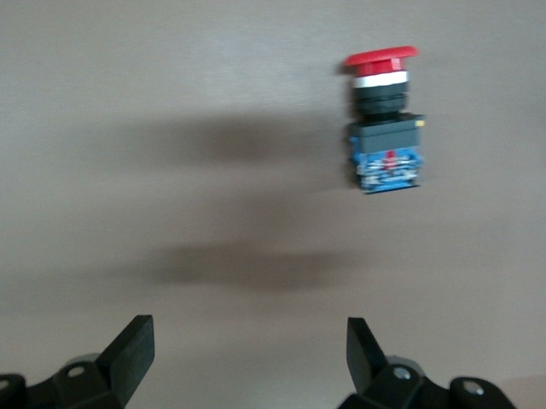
Question: Please report the distance between the fingertips and the red-capped button near (384, 118). Roughly is fine.
Answer: From the fingertips, the distance to the red-capped button near (384, 118) comes to 13cm.

